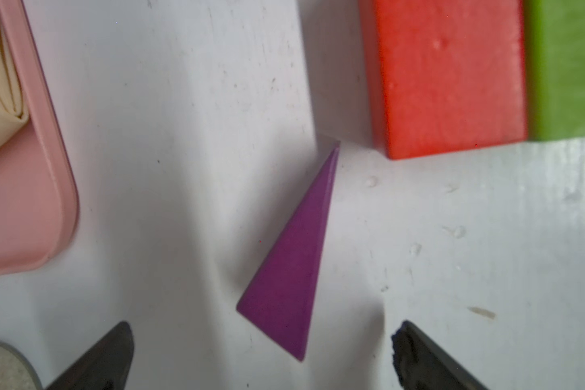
Which vertical adjustment, up or down in the camera picture, aims the jaws straight at the green brick?
up
Looking at this frame, should the TCP go left to align with the green brick? Return a boolean.
false
